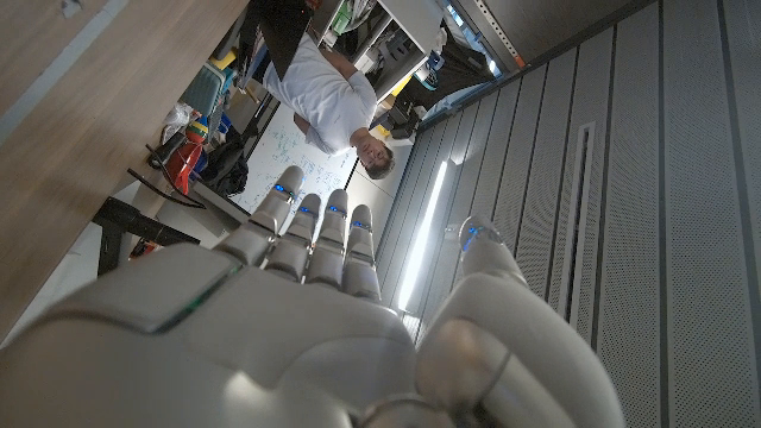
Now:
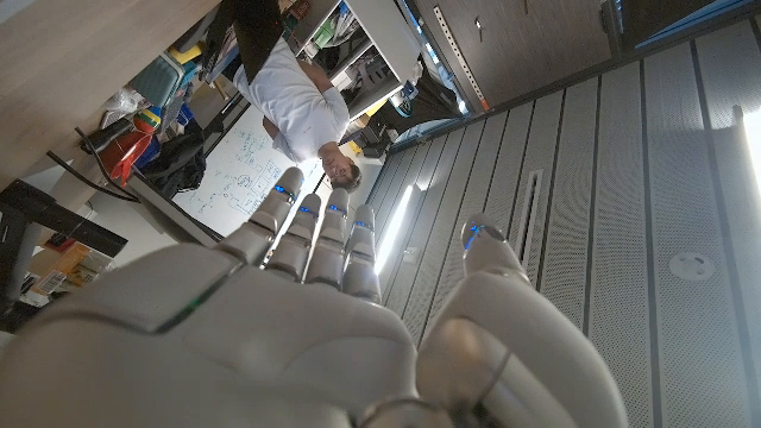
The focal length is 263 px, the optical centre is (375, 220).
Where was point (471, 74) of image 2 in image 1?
[501, 30]
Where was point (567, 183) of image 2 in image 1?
[627, 132]
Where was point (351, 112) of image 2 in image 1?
[377, 94]
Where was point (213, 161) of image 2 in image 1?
[253, 163]
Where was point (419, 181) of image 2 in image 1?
[453, 155]
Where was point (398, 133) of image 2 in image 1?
[426, 109]
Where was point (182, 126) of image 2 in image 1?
[223, 134]
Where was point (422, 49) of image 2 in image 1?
[444, 13]
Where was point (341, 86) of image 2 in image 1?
[364, 69]
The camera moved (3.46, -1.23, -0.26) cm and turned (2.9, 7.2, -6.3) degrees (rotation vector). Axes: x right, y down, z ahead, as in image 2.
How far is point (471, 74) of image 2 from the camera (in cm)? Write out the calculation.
In image 1: (501, 30)
Lens distortion: small, but non-square pixels can throw off triangulation
Estimated depth ≈ 206.3 cm
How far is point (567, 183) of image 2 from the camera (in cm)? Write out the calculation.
In image 1: (627, 132)
Lens distortion: small
With the camera's turn undone = (627, 132) rotated by (-2.9, -7.2, 6.3) degrees = (574, 178)
Disparity in x = 574 - 567 = 7 px, too small to triangulate
Estimated depth ≈ 148.6 cm
